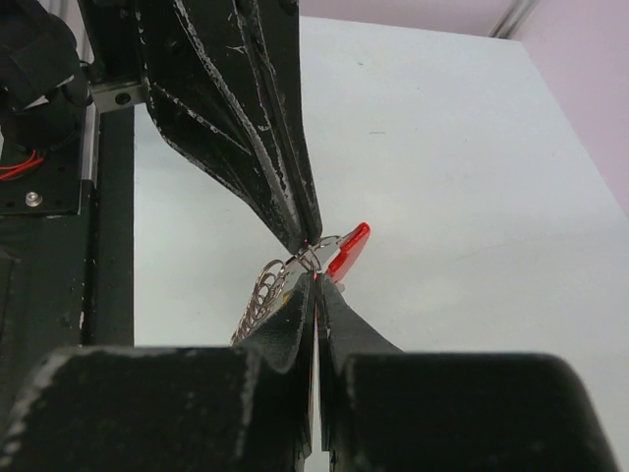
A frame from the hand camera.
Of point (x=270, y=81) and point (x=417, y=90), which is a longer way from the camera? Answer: Between point (x=270, y=81) and point (x=417, y=90), the greater distance from the camera belongs to point (x=417, y=90).
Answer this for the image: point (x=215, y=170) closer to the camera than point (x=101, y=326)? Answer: yes
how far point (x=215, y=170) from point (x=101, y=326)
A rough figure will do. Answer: The Euclidean distance from point (x=215, y=170) to point (x=101, y=326) measures 11 inches.
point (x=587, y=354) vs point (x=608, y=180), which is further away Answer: Checking point (x=587, y=354) against point (x=608, y=180), the farther from the camera turns out to be point (x=608, y=180).
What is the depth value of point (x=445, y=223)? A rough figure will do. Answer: From the viewpoint of this photo, point (x=445, y=223) is 20 inches away.
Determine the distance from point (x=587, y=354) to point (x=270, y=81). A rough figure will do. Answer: Measured point to point, point (x=587, y=354) and point (x=270, y=81) are 20 inches apart.
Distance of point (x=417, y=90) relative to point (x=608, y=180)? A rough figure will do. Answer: The real-world distance between point (x=608, y=180) and point (x=417, y=90) is approximately 14 inches.
